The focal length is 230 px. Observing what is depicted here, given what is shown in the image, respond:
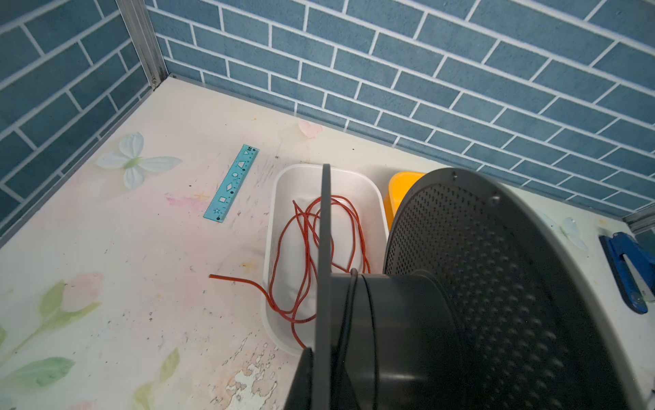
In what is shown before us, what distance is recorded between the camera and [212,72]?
0.508 meters

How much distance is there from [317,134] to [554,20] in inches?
15.54

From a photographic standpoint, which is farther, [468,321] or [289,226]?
[289,226]

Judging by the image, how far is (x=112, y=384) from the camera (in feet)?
0.796

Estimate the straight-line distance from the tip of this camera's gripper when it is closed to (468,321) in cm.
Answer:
6.5

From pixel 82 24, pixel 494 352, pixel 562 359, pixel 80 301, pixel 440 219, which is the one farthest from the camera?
pixel 82 24

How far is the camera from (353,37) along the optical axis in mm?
406

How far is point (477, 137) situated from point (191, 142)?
587mm

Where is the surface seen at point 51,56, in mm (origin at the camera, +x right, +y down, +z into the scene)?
(-387, -229, 334)

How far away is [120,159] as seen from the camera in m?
0.373

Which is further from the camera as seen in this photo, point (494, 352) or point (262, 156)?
point (262, 156)

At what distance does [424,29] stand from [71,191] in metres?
0.591

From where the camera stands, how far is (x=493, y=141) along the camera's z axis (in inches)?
19.83

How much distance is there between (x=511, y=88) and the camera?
418mm

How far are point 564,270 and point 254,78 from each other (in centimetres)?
57.5

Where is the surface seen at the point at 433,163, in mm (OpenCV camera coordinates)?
(258, -126, 516)

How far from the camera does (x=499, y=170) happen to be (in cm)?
55.6

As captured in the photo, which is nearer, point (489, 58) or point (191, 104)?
point (489, 58)

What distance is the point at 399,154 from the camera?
510 millimetres

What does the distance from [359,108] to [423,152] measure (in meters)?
0.189

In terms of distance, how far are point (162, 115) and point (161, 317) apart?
351 millimetres

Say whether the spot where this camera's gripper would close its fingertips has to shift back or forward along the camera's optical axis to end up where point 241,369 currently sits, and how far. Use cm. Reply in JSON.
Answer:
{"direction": "forward", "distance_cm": 17.7}

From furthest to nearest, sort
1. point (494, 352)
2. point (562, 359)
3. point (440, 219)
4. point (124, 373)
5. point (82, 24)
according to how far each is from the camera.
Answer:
point (82, 24)
point (124, 373)
point (440, 219)
point (494, 352)
point (562, 359)

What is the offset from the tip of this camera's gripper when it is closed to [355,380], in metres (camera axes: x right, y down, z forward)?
(0.016, 0.010, 0.002)

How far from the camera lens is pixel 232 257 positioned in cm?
33.1

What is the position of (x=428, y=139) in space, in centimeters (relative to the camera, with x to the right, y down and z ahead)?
(25.5, -18.1, 53.2)

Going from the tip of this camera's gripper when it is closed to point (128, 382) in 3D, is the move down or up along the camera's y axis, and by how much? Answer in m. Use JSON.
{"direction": "down", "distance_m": 0.107}
